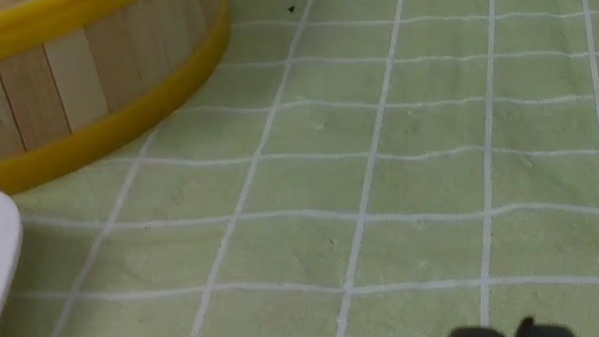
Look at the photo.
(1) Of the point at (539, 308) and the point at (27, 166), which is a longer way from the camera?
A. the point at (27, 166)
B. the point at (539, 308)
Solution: A.
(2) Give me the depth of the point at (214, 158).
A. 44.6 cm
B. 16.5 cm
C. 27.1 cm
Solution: A.
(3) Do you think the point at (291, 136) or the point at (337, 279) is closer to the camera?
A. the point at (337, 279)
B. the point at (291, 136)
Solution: A.
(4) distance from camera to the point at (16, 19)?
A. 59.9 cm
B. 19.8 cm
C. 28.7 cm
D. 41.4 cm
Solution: D.
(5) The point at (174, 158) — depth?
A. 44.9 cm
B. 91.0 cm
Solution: A.
